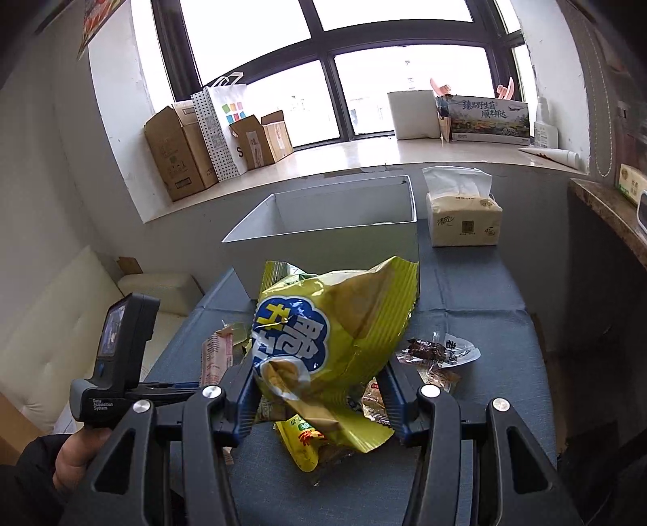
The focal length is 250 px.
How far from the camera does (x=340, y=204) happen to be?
48.5 centimetres

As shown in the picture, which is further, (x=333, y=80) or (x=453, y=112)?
(x=333, y=80)

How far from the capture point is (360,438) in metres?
0.07

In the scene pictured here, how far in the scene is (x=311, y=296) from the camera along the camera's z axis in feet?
0.32

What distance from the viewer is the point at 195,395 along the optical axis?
0.238 feet

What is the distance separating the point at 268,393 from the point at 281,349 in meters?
0.02

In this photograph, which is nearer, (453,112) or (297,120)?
(453,112)

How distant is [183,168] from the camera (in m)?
0.81

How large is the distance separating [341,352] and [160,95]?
1.39 m

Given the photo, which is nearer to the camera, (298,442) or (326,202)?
(298,442)

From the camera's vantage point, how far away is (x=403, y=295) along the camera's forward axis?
9.2 centimetres

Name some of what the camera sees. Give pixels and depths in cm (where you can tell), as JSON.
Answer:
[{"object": "yellow-green chip bag", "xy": [336, 336], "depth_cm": 9.0}, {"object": "tissue pack", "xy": [463, 221], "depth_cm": 36.7}, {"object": "white box", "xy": [340, 226]}]

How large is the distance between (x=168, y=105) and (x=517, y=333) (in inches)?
45.45

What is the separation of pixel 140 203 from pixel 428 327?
105.6cm

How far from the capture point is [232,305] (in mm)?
434

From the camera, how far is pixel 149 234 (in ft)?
2.74

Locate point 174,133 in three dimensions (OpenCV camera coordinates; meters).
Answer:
(-0.553, -0.562, 0.710)

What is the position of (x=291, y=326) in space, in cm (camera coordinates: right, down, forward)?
(-1.1, 1.8, 9.4)
